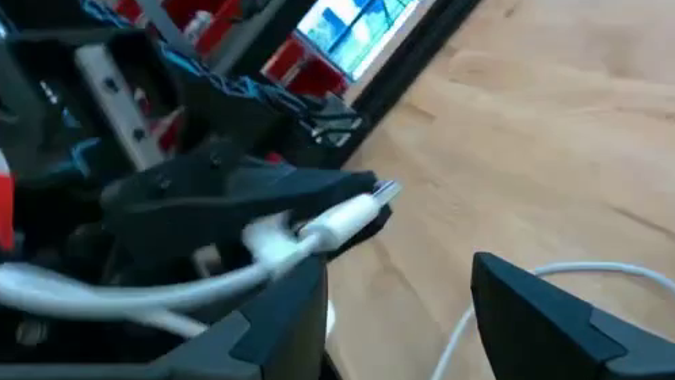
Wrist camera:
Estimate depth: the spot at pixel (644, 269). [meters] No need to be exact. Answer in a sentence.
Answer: It's roughly 0.22 metres from the lens.
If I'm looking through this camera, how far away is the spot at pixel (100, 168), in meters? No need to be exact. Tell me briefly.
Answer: 0.16 metres, roughly.
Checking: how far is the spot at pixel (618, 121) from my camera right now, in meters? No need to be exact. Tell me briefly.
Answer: Roughly 0.28 metres.
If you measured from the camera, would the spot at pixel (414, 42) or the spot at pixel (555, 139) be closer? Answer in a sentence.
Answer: That's the spot at pixel (555, 139).
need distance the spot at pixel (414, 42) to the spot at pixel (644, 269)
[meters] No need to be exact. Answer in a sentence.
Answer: My estimate is 0.45 metres.
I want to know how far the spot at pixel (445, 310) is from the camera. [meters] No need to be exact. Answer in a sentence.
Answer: It's 0.31 metres away.
